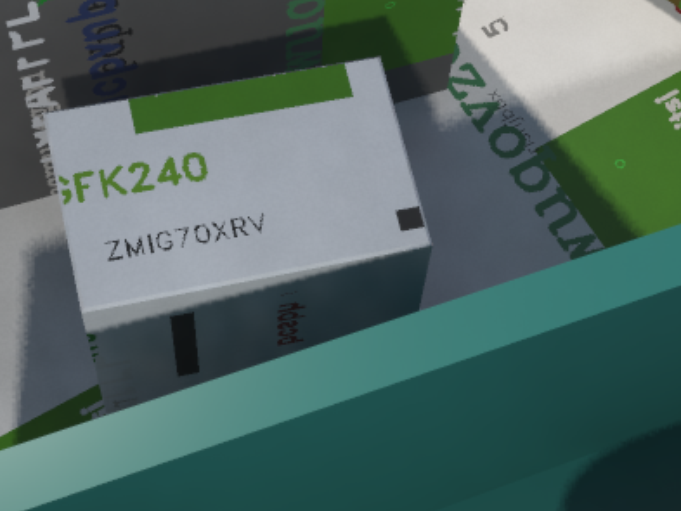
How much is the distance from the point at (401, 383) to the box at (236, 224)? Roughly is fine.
approximately 70mm

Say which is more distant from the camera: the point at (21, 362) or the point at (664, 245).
the point at (21, 362)

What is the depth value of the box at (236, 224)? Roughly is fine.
approximately 412mm

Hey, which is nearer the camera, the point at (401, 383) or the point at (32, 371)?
the point at (401, 383)

